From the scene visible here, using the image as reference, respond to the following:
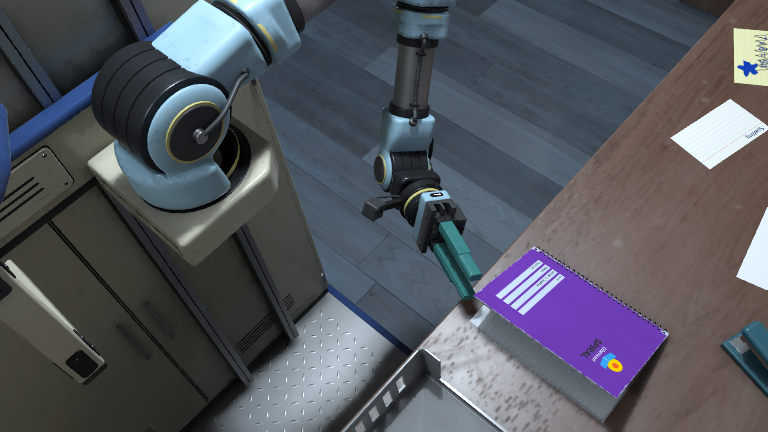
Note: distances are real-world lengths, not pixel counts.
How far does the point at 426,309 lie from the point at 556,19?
1166 mm

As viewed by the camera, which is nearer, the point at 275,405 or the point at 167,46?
the point at 167,46

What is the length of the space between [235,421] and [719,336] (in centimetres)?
104.5

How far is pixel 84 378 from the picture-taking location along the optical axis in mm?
743

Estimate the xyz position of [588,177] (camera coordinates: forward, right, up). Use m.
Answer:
(1.045, 0.302, 0.057)

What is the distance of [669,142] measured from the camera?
3.497 feet

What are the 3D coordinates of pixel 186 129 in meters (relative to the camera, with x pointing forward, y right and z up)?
(0.738, -0.206, 0.090)

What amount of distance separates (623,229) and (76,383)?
2.966 ft

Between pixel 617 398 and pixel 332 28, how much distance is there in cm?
190.9

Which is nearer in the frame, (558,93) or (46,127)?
(46,127)

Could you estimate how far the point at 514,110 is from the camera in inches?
86.14

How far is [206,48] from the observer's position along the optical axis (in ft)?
2.451

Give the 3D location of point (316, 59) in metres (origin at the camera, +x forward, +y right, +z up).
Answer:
(2.406, -0.229, 0.532)

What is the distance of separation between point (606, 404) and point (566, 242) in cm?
23.4

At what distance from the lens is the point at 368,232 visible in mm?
1990

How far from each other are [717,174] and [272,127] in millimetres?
706

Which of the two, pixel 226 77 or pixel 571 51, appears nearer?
pixel 226 77

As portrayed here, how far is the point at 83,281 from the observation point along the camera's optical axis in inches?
41.95

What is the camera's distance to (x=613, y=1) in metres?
2.417

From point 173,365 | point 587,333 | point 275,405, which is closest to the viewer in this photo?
point 587,333

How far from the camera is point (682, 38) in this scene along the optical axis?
2.287 metres

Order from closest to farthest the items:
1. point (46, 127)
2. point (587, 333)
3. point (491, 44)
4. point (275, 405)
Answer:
1. point (46, 127)
2. point (587, 333)
3. point (275, 405)
4. point (491, 44)

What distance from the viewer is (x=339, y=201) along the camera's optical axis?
2.061 metres
